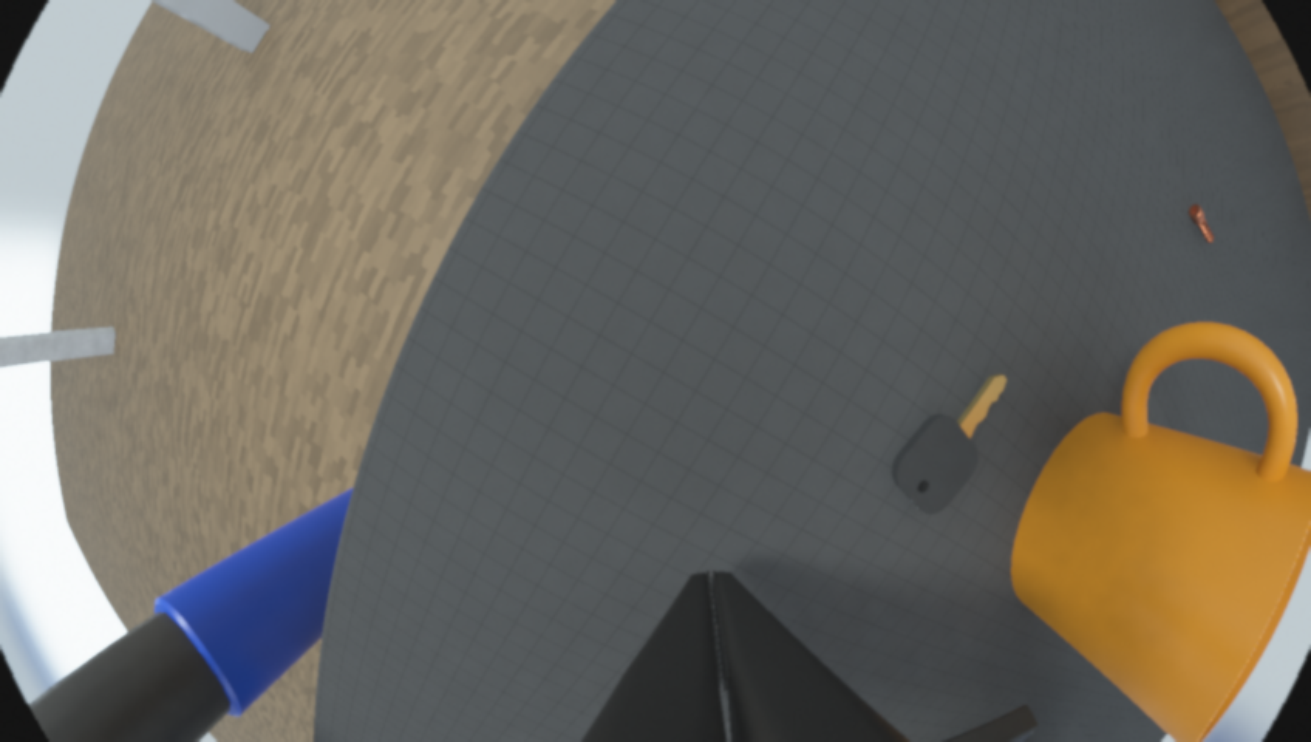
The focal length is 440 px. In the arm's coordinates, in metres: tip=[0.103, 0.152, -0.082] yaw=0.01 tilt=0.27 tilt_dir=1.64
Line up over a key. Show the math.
Key: at (943, 453)
Going straight down, the gripper lands at: (706, 551)
Offset right in the image ≈ 0.068 m
Offset up in the image ≈ 0.024 m
Image right, in the arm's axes = (cos(yaw), sin(yaw)) = (cos(0.01), sin(0.01)) = (1.000, 0.010)
Image up, in the arm's axes = (-sin(yaw), cos(yaw)) = (-0.010, 1.000)
Move = offset right × image right + offset up × image up = 0.068 × (1.000, 0.010) + 0.024 × (-0.010, 1.000) = (0.068, 0.025) m
New position = tip + move = (0.103, 0.152) + (0.068, 0.025) = (0.171, 0.177) m
Length of the move = √(0.068² + 0.025²) = 0.072 m
Lined up already (within 0.02 m)? 0.072 ≥ 0.02, so no
